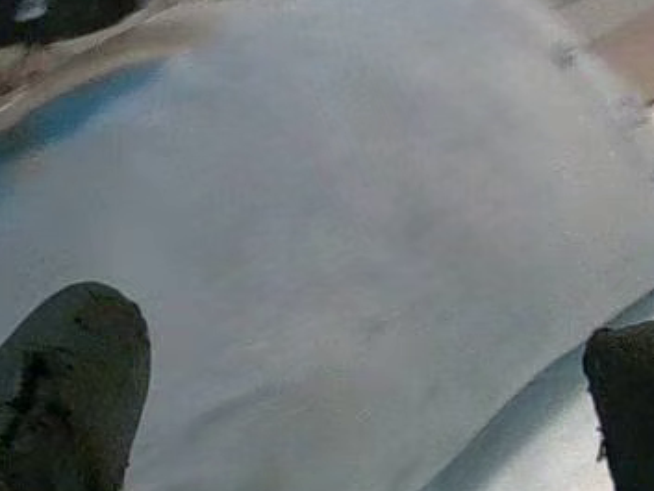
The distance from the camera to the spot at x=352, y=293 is 9.9 in.
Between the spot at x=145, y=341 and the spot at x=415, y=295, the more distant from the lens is the spot at x=415, y=295.
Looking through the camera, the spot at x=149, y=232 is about 9.4 in away.
